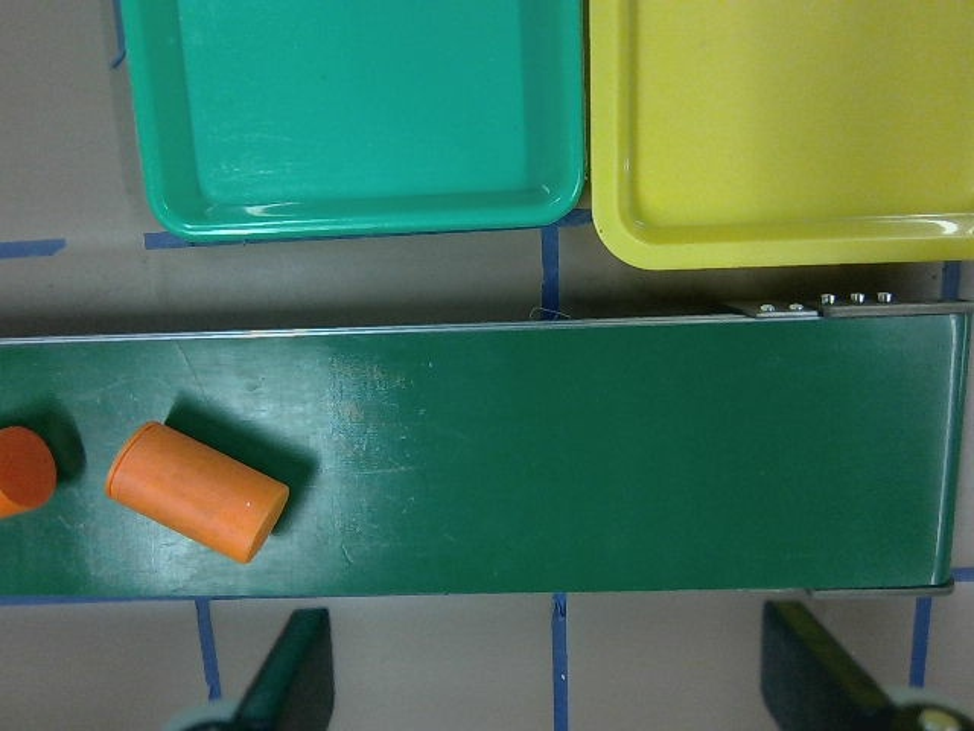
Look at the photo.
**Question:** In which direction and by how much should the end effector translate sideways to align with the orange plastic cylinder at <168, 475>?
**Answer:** Left by 17.9 centimeters

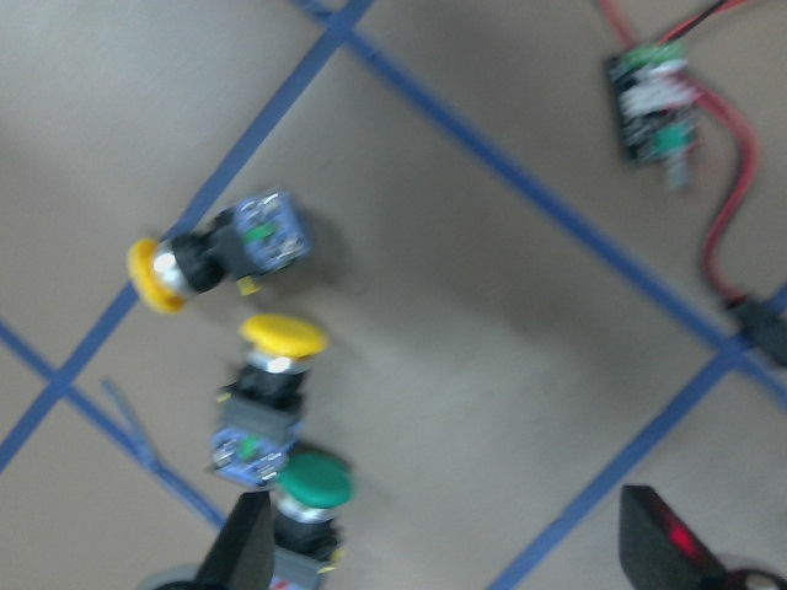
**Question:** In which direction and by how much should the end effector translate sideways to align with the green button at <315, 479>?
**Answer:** Left by 5.4 centimeters

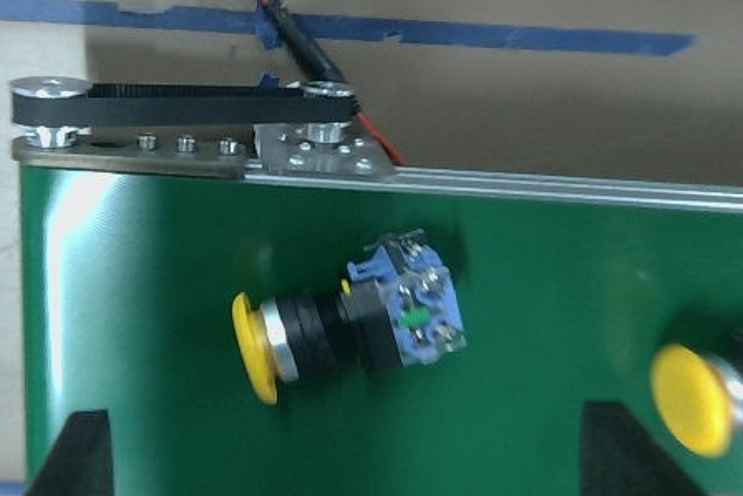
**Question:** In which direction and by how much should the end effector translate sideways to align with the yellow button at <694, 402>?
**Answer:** Right by 13.7 centimeters

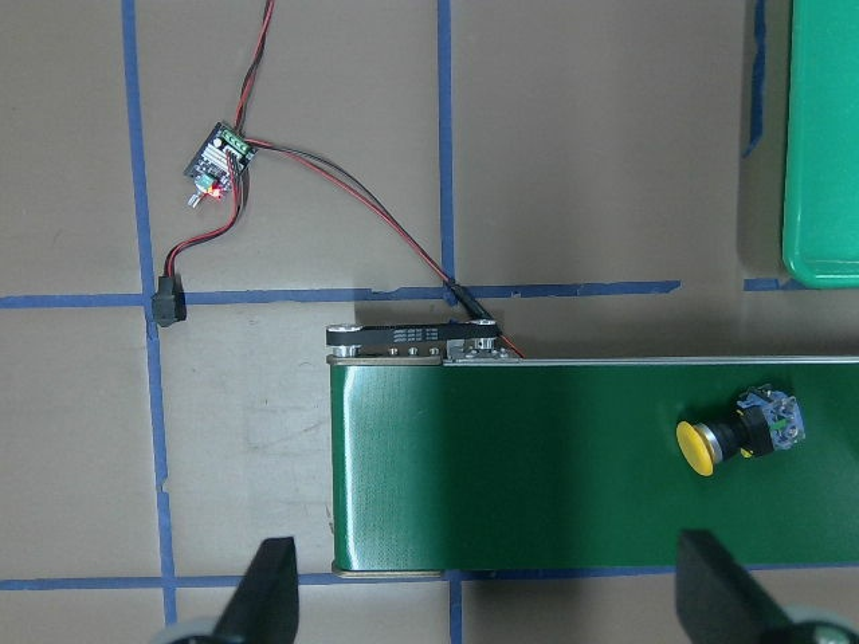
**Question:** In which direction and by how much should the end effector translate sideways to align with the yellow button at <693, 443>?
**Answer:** Right by 16.5 centimeters

